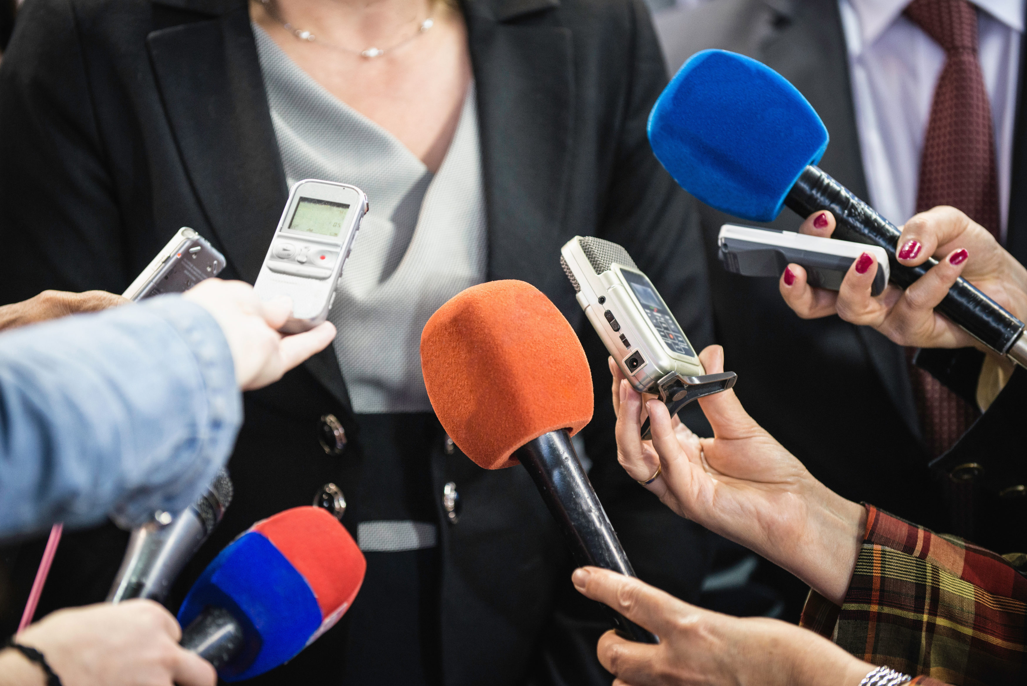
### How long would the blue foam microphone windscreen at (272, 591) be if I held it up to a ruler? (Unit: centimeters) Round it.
A ruler laid along the blue foam microphone windscreen at (272, 591) would read about 10 centimetres.

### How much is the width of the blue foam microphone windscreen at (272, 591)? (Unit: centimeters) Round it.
To grasp the blue foam microphone windscreen at (272, 591), the gripper must open about 7 centimetres.

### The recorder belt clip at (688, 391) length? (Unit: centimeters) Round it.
Based on the photo, the length of the recorder belt clip at (688, 391) is estimated at 6 centimetres.

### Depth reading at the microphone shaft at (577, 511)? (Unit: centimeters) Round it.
The microphone shaft at (577, 511) sits 52 centimetres from the camera.

